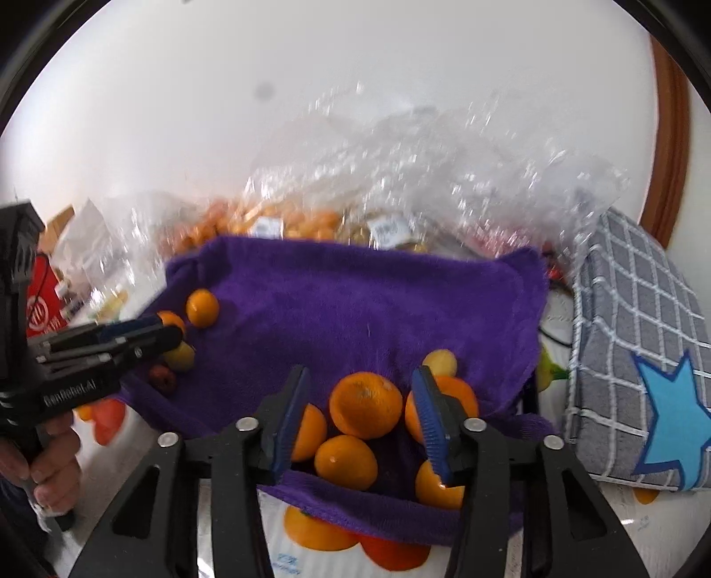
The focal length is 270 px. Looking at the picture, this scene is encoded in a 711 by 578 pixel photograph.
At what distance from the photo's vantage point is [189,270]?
0.833ft

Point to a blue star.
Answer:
(677,416)

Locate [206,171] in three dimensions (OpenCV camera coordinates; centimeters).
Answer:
(-27.8, -23.6, 39.6)

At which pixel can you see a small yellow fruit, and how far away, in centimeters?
(439,363), 16.7 centimeters

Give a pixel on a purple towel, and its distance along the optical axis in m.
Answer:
(355, 289), 0.257 m

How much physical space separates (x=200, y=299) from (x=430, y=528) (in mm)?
243

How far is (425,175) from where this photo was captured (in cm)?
28.3

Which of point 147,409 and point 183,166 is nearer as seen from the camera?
point 147,409

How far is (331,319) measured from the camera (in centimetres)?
23.0

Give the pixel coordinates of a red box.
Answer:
[42, 303]

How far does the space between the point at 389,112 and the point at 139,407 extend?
43.0cm

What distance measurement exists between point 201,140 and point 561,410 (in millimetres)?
601

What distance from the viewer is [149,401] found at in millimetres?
134

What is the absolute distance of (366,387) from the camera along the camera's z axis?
0.143 m

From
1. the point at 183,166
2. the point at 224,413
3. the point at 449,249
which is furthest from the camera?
the point at 183,166

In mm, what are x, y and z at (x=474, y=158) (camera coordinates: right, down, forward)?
(123, -155, 248)

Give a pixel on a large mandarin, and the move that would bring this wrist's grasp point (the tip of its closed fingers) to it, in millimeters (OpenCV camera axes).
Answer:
(365, 411), offset (1, 20, 6)

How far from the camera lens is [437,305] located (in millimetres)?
234

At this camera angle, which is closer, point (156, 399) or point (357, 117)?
point (156, 399)

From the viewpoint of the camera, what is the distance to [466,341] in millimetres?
203

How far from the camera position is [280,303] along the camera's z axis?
0.819 feet

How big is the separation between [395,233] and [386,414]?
7.81 inches
